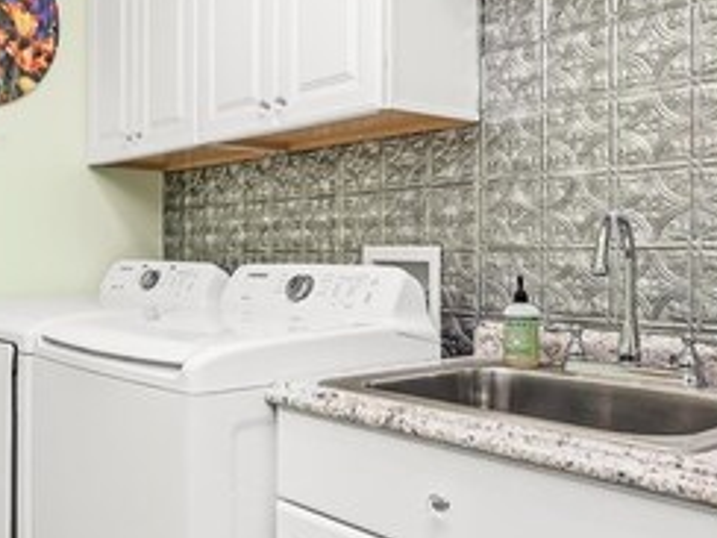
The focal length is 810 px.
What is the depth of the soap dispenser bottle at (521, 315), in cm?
169.2
